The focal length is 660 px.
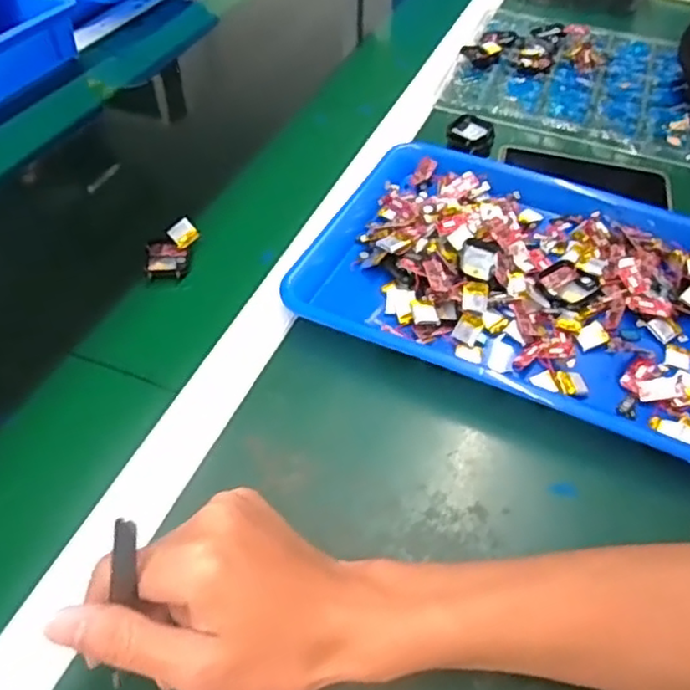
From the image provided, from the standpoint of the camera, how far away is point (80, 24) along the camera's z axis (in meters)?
0.80

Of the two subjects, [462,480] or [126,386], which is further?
[126,386]

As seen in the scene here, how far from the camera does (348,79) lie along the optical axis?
1.65 m

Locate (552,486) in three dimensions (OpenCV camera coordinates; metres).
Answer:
(0.131, 0.089, 0.414)

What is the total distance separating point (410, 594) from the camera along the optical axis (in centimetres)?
30.9

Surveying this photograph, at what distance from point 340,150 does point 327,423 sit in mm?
325

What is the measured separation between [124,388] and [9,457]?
81 mm

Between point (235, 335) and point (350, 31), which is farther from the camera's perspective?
point (350, 31)

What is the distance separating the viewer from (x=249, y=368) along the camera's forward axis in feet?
1.53

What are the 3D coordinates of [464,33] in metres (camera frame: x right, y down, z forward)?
(0.152, -0.396, 0.818)

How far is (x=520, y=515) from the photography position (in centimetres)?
40.1

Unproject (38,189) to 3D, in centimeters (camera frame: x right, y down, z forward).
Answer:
(-63.2, -32.2, 137.7)

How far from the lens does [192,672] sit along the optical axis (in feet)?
0.91

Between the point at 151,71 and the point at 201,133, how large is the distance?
69.06 inches

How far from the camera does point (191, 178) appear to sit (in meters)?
2.57

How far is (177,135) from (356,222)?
83.57 inches

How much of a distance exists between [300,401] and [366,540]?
0.366ft

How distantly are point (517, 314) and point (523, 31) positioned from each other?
50.2 cm

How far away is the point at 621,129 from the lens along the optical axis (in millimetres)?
687

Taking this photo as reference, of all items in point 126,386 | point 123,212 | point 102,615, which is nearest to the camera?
point 102,615

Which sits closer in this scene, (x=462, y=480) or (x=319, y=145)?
(x=462, y=480)

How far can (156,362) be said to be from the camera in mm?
481

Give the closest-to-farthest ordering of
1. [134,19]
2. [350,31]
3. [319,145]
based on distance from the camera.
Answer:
1. [319,145]
2. [134,19]
3. [350,31]
